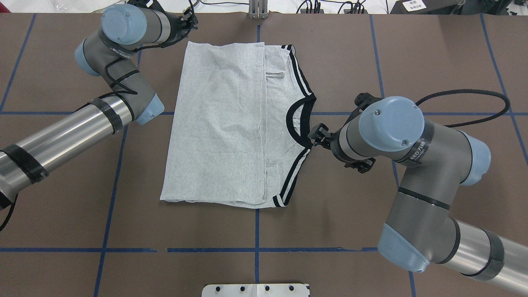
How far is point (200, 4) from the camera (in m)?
1.197
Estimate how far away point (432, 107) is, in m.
0.910
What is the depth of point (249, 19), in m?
1.026
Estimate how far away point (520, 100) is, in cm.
93.2
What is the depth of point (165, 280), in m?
0.731
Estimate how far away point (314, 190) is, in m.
0.818
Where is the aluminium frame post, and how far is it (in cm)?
(257, 9), 99.2 cm
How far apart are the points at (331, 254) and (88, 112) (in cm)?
65.9
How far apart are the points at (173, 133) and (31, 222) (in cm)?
43.3
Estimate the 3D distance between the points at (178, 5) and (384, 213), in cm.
110.4
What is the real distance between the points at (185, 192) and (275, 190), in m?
0.247
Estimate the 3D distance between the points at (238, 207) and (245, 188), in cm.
5.4
